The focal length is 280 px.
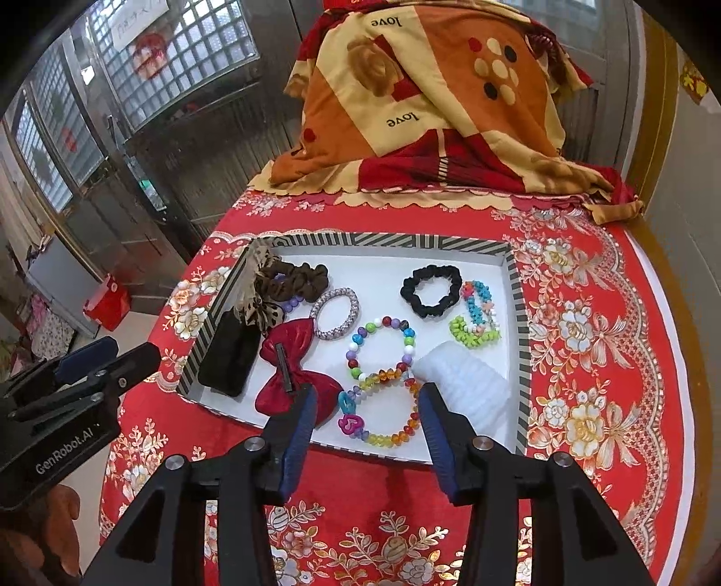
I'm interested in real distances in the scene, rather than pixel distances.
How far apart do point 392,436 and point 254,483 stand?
0.564 feet

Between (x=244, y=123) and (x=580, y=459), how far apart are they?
984 mm

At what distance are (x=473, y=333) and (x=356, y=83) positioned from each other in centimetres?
47.9

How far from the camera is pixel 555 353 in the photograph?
0.231 metres

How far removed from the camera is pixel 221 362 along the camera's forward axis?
0.828ft

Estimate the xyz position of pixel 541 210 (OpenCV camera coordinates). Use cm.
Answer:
(27.8, -17.0, 34.4)

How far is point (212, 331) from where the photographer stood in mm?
293

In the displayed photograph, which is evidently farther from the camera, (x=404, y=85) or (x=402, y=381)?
(x=404, y=85)

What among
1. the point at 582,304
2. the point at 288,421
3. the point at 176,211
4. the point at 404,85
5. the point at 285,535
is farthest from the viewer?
the point at 176,211

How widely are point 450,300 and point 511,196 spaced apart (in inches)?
9.85

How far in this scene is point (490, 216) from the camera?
351 millimetres

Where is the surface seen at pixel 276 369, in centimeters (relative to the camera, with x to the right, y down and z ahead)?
(-8.6, 4.9, 26.3)

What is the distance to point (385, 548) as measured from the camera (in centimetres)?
16.9

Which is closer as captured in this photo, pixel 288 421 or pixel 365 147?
pixel 288 421

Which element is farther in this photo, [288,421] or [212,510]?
[212,510]

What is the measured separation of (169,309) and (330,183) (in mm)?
336

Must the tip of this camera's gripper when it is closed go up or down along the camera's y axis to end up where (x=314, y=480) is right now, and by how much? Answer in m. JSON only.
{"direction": "down", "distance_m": 0.103}

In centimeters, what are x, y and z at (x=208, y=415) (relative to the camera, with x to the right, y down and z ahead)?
(-17.1, 10.6, 26.0)

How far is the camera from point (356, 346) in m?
0.270

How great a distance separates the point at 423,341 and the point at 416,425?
3.23 inches

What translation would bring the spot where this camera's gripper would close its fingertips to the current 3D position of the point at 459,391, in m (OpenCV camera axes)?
(0.070, 0.016, 0.062)

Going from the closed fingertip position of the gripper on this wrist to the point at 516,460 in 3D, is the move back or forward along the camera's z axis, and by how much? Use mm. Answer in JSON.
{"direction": "back", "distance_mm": 60}

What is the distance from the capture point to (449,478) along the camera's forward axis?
7.0cm

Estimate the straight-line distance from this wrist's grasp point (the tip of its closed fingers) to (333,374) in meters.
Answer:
0.137

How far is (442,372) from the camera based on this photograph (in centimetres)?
20.5

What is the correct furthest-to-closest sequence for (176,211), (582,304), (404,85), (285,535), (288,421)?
(176,211) → (404,85) → (582,304) → (285,535) → (288,421)

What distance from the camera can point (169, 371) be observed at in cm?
30.2
